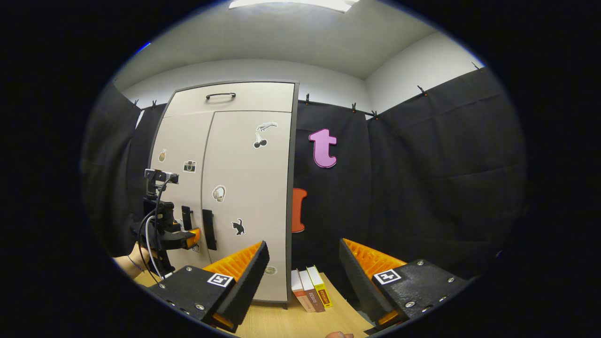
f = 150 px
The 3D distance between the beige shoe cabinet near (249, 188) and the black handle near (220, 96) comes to 39 centimetres.
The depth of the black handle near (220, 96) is 42 centimetres.
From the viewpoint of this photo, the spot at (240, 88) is 44 centimetres away.
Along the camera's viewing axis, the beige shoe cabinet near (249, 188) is 38 centimetres out.
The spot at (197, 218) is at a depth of 34 centimetres.
